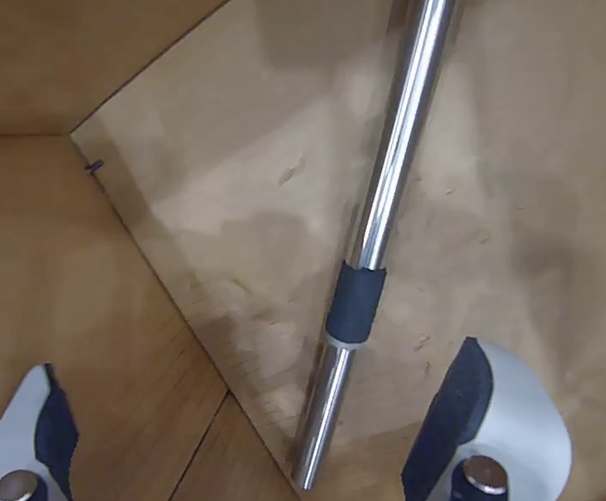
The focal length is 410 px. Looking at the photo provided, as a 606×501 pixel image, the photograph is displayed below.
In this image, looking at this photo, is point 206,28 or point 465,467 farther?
point 206,28

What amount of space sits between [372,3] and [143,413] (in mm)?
180

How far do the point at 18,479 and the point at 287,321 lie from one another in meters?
0.14

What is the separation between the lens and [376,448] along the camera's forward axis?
0.709 feet

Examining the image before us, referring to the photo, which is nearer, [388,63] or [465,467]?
[465,467]

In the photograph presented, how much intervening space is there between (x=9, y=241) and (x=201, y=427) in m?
0.12

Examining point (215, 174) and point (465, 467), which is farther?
point (215, 174)

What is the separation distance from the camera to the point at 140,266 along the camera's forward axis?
0.20 m

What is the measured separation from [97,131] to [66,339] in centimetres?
9.4

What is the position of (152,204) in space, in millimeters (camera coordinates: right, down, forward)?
(-70, -20, 191)

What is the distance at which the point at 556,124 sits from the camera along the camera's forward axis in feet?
0.54

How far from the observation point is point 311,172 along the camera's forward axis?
0.589 feet

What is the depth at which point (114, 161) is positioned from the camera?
18.8cm

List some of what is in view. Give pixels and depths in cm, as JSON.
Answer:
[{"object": "black collar", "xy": [356, 305], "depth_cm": 17.3}, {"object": "box floor", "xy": [540, 233], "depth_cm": 17.6}]

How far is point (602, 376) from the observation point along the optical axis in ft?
0.63

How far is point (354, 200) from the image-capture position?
18.1 cm

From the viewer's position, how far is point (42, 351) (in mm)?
133

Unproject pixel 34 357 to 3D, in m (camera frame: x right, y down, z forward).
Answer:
(-0.092, 0.036, 0.129)
